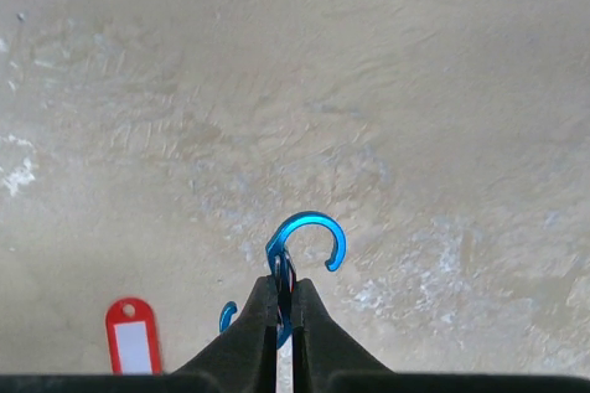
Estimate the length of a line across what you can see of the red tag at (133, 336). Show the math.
True span ≈ 2.3 cm
Endpoints: (108, 340), (157, 333)
Span in the image = √((157 - 108)² + (340 - 333)²) = 49 px
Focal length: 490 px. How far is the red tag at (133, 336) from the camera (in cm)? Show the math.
Distance from the camera = focal length · true span / span in the image = 490 · 2.3 / 49 = 23.0 cm
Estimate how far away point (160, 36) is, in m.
0.21
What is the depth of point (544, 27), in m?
0.22
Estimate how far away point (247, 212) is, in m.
0.22
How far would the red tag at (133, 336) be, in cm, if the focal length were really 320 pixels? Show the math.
Distance from the camera = focal length · true span / span in the image = 320 · 2.3 / 49 = 15.0 cm
